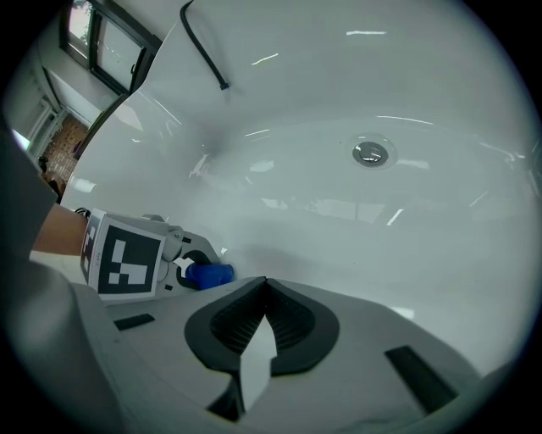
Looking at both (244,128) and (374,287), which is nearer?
(374,287)

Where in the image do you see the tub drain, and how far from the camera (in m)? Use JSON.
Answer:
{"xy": [372, 153], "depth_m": 0.189}

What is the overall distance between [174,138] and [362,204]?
0.62m

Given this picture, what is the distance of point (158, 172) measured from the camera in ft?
1.21

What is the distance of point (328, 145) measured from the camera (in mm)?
239

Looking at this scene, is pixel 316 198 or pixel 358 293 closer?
pixel 358 293

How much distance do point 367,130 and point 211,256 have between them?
39.9cm

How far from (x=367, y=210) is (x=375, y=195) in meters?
0.03

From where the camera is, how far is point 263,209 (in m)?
0.26

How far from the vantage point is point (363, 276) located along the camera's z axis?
0.459 ft

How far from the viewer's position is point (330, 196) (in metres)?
0.20

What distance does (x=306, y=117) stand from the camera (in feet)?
0.90

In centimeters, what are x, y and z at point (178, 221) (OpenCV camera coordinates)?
(-31.9, 1.9, 39.4)

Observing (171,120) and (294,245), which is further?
(171,120)

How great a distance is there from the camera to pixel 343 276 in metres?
0.15

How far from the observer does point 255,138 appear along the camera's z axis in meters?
0.36

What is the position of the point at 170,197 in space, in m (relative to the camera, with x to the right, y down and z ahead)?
(-0.365, -0.068, 0.403)

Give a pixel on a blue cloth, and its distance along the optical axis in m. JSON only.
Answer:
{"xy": [209, 274], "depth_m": 0.176}

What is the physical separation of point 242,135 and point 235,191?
0.22 metres
